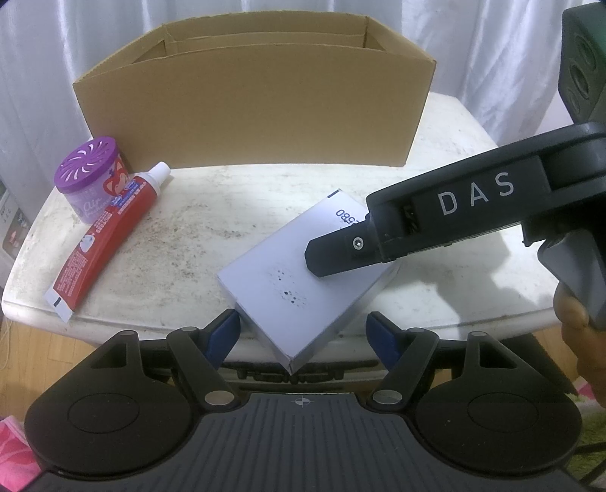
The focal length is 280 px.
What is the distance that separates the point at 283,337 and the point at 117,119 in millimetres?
223

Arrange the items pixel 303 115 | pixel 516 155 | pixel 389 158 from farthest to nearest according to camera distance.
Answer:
pixel 389 158 → pixel 303 115 → pixel 516 155

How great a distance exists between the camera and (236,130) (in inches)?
8.44

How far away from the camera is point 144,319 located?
16.1 cm

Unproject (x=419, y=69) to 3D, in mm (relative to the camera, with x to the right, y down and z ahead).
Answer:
(88, -135, 167)

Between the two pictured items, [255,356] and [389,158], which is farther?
[389,158]

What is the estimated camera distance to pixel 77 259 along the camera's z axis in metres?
0.164

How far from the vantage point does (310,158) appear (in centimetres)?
24.2

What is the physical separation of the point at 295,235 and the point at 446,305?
114mm

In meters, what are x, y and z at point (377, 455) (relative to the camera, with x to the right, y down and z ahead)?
(0.015, 0.039, 0.042)

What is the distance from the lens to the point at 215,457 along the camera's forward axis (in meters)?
0.041

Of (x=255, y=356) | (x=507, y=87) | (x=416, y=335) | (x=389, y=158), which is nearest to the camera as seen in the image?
(x=416, y=335)

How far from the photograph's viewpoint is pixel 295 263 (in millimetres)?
140

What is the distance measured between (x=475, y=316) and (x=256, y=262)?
15.2 cm

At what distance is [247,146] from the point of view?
0.229 m

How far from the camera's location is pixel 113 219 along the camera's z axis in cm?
18.0

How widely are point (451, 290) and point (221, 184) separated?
19.9 cm

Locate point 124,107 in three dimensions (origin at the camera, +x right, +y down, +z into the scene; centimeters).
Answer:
(-14.6, -11.8, 18.0)

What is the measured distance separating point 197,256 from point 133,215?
0.066 m

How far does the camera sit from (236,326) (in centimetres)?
12.8

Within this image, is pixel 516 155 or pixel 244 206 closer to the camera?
pixel 516 155

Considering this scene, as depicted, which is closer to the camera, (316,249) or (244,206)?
(316,249)
